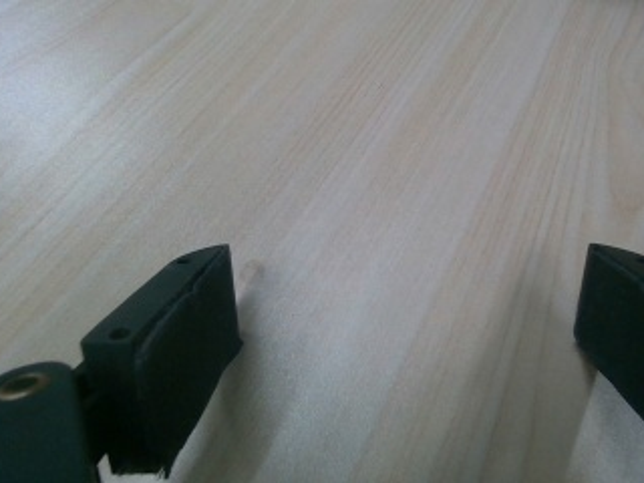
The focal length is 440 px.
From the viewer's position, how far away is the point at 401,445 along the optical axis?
0.09 metres

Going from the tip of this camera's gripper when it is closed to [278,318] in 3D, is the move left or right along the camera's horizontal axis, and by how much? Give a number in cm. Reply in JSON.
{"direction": "left", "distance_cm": 3.1}

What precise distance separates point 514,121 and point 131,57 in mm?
129

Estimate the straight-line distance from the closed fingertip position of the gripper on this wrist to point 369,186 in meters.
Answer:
0.03

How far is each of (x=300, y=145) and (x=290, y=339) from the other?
2.28 inches

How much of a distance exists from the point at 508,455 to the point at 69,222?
0.12 meters

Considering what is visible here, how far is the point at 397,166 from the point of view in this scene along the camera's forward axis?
0.12 metres

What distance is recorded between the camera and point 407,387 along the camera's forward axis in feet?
0.31

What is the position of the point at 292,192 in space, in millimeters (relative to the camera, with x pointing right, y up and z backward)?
(-8, 14, -123)

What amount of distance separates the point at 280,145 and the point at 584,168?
0.09 meters

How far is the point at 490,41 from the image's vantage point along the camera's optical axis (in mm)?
148

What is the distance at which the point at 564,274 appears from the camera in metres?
0.10

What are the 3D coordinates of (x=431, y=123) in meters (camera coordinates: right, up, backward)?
(0.034, 0.036, -0.131)

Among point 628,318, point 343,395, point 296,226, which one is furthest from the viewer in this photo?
point 296,226

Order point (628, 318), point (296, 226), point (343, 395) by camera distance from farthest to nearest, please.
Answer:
point (296, 226)
point (343, 395)
point (628, 318)

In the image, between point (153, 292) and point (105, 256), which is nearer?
point (153, 292)

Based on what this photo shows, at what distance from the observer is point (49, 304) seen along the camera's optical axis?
0.11 metres

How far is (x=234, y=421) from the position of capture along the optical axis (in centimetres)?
9.5

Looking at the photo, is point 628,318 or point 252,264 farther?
point 252,264

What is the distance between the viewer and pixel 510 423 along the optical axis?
8.9 centimetres

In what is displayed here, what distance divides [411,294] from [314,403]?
34 millimetres

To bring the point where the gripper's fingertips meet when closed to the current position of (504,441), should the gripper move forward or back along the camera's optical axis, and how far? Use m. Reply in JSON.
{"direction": "back", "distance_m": 0.024}

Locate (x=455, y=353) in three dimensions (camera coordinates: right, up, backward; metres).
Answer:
(0.031, -0.026, -0.098)

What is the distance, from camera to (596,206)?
113mm

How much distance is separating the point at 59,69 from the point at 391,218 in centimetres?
12.3

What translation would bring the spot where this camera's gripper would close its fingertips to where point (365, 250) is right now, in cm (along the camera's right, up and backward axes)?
(-1.0, 0.5, 0.0)
